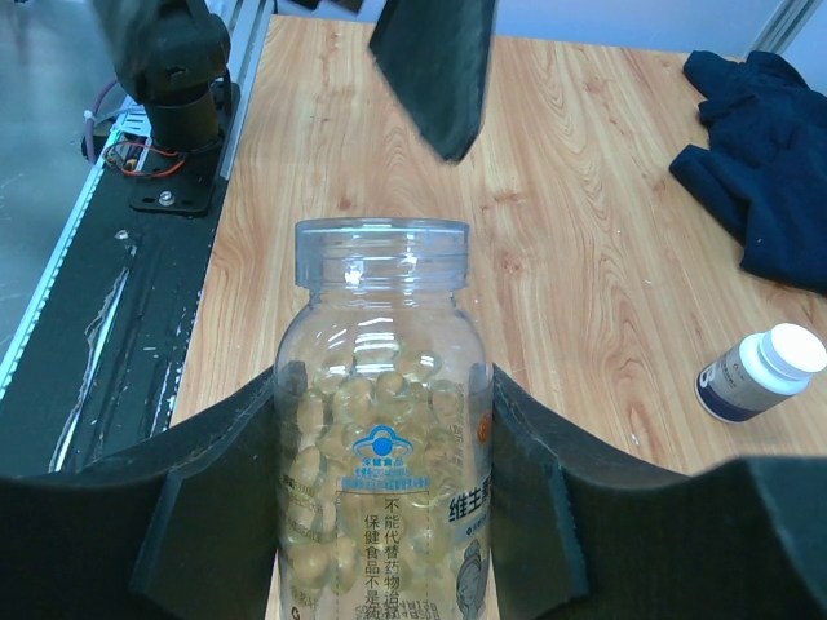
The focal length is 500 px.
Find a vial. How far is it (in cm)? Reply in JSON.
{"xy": [773, 364], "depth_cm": 35.1}
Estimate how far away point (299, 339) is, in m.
0.10
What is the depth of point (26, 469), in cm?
32.9
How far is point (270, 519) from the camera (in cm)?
11.4
